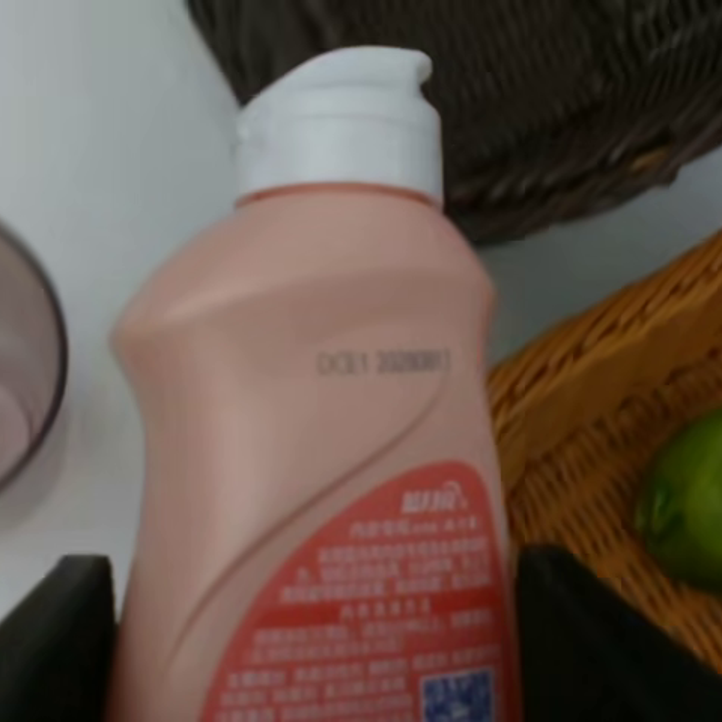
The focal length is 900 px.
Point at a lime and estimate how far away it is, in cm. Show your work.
Pixel: (706, 504)
Edge pixels: (699, 418), (699, 588)
Size in the image = 588 - 418 = 170 px
Real size ≈ 5.4 cm
Depth = focal length * real size / size in the image = 900 * 5.4 / 170 = 28.6 cm
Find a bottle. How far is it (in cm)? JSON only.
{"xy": [315, 453], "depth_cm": 9.7}
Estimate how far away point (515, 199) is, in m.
0.238
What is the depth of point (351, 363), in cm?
10.0
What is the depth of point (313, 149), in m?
0.105
